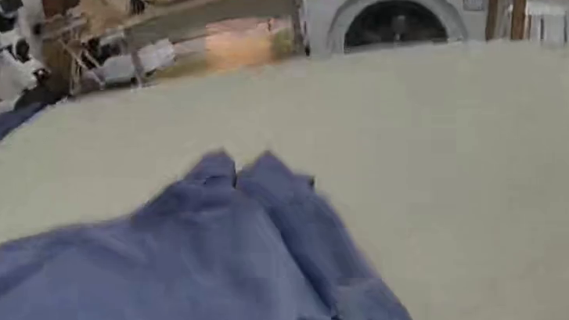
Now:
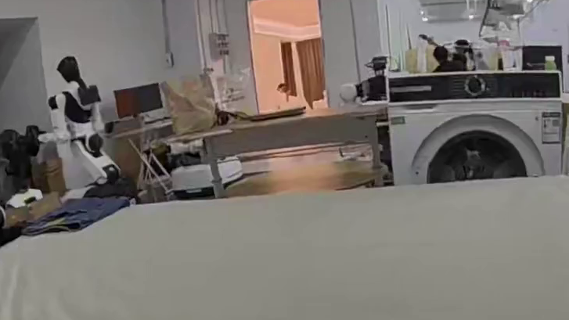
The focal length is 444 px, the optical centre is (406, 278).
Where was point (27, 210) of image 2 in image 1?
out of view
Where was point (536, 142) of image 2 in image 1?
[457, 8]
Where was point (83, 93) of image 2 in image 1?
[5, 2]
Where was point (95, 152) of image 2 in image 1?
[22, 58]
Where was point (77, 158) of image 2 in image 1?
[5, 67]
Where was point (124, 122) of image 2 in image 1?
[51, 21]
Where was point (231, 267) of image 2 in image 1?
[122, 160]
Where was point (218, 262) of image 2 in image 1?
[113, 156]
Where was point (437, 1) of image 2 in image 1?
out of view
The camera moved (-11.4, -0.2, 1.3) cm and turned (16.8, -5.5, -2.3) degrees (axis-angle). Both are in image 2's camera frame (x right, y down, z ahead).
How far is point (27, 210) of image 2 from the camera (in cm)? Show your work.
In image 1: out of view, so can't triangulate
Depth by eye ≈ 238.1 cm
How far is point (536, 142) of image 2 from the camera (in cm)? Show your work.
In image 1: (457, 8)
Lens distortion: too large to triangulate
Depth by eye ≈ 140.9 cm
